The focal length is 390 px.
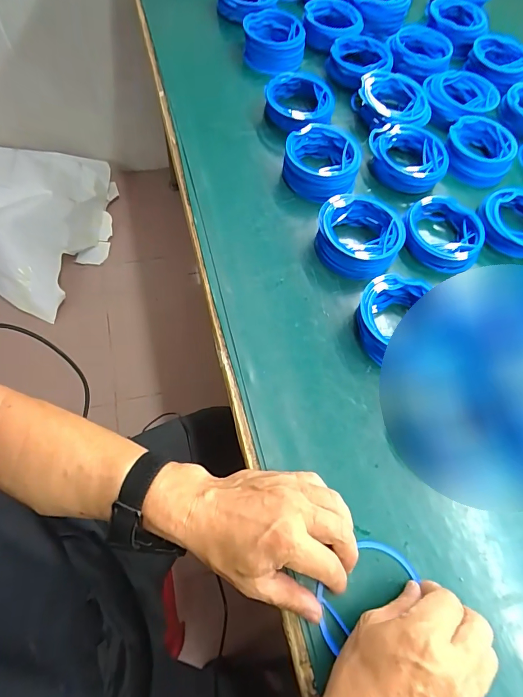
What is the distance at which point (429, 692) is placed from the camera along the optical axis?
24.4 centimetres

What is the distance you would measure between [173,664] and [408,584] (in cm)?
41.1

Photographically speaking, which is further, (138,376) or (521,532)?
(138,376)

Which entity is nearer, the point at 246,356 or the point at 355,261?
the point at 246,356

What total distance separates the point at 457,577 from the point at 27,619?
1.112 feet

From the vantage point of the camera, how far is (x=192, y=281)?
1.36 m

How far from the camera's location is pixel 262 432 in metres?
0.38

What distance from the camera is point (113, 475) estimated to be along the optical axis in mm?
317

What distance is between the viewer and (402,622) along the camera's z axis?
0.27m

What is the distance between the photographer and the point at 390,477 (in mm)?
373

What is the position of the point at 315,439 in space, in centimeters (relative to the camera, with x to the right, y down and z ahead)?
(5.3, 8.9, 38.2)

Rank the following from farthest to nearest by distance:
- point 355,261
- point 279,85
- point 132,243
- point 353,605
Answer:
1. point 132,243
2. point 279,85
3. point 355,261
4. point 353,605

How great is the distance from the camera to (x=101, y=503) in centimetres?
31.7

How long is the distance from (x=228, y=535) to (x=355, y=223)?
39.2 centimetres

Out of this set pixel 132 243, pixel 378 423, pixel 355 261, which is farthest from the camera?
pixel 132 243

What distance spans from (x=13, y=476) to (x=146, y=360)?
0.98 m

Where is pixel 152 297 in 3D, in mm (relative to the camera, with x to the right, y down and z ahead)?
(-376, -177, 1342)

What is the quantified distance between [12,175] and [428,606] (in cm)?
144.6

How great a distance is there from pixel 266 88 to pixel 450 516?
59.5 centimetres

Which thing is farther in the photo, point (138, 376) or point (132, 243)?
point (132, 243)

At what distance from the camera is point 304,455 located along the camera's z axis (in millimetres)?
375

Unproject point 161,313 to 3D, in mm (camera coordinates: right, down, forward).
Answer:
(-343, -118, 1333)

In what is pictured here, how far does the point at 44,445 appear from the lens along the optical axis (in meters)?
0.32
